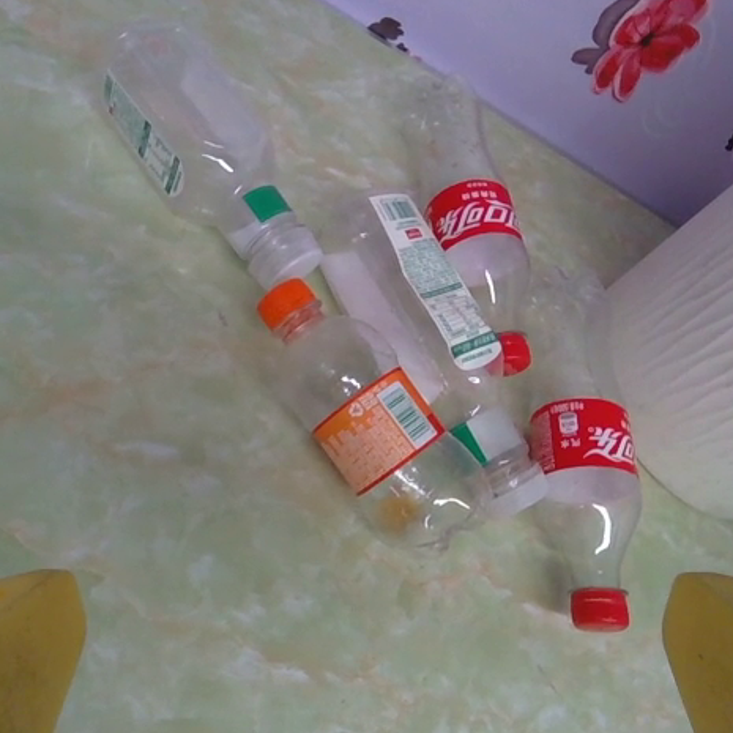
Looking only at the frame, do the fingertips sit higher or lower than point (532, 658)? In the frame, the fingertips appear higher than point (532, 658).
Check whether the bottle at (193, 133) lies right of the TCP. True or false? False.
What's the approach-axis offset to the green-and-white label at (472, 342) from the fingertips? 24.6 cm.
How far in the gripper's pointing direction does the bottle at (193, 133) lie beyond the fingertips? About 28.1 cm.
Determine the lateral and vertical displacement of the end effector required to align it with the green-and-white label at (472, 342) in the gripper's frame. Go 5.4 cm right and 8.3 cm down.
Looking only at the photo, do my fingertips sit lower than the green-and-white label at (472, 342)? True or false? True.
